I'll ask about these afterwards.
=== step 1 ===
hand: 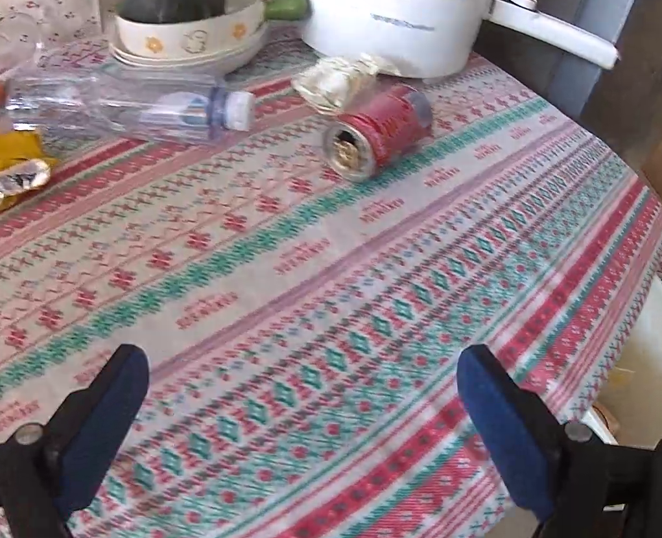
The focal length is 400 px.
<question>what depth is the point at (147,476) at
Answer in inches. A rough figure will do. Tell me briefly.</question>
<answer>That's 7 inches.</answer>
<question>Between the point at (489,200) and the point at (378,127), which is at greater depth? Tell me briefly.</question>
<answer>Farther: the point at (489,200)</answer>
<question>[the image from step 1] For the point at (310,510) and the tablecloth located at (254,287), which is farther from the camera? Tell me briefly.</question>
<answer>The tablecloth located at (254,287) is farther.</answer>
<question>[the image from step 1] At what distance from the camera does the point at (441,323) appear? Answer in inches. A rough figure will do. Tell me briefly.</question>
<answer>Close to 10 inches.</answer>
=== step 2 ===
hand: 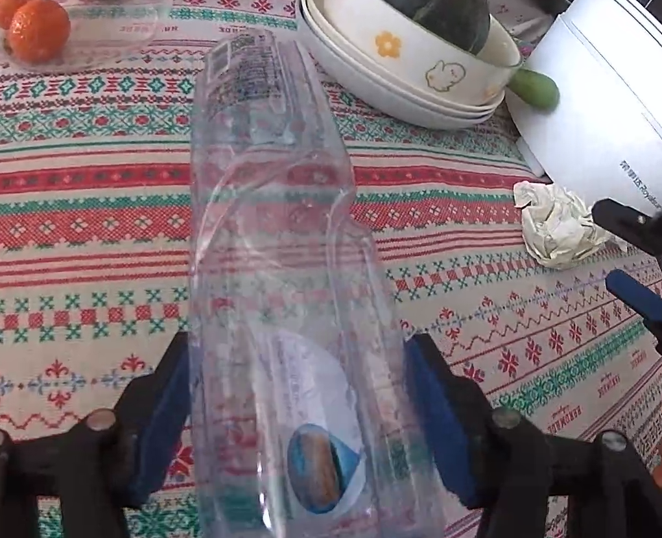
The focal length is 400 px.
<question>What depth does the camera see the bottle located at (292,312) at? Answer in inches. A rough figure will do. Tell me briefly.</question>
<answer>Close to 4 inches.</answer>
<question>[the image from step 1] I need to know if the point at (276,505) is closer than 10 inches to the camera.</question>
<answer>yes</answer>
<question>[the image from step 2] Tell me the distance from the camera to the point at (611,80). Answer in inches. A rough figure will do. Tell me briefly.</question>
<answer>Approximately 9 inches.</answer>
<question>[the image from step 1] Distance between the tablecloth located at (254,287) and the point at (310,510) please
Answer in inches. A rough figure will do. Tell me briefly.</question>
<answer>Around 5 inches.</answer>
